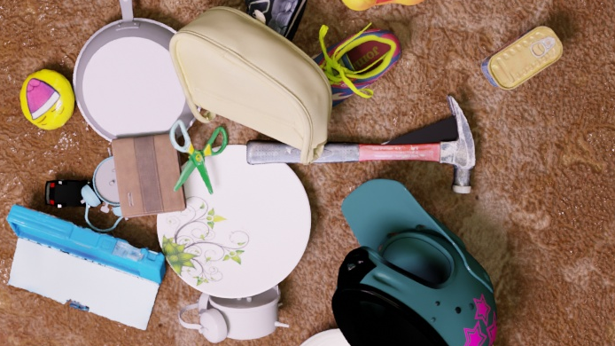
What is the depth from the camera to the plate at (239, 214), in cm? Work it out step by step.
Edge pixels: (156, 220), (311, 220)
Real span parallel to the image plane ≈ 23.2 cm
Apparent span = 311 - 156 = 155 px
Focal length ≈ 810 px
Depth = focal length · real span / apparent span = 810 · 23.2 / 155 = 121.2 cm
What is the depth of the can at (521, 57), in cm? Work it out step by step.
Edge pixels: (488, 80), (557, 36)
Real span parallel to the image plane ≈ 11.4 cm
Apparent span = √((557 - 488)² + (80 - 36)²) = 82 px
Depth = focal length · real span / apparent span = 810 · 11.4 / 82 = 112.6 cm
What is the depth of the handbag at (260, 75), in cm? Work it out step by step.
Edge pixels: (169, 45), (331, 110)
Real span parallel to the image plane ≈ 24.1 cm
Apparent span = √((331 - 169)² + (110 - 45)²) = 175 px
Depth = focal length · real span / apparent span = 810 · 24.1 / 175 = 111.5 cm
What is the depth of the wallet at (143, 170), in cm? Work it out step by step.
Edge pixels: (142, 135), (154, 214)
Real span parallel to the image plane ≈ 11.8 cm
Apparent span = √((154 - 142)² + (214 - 135)²) = 80 px
Depth = focal length · real span / apparent span = 810 · 11.8 / 80 = 119.5 cm
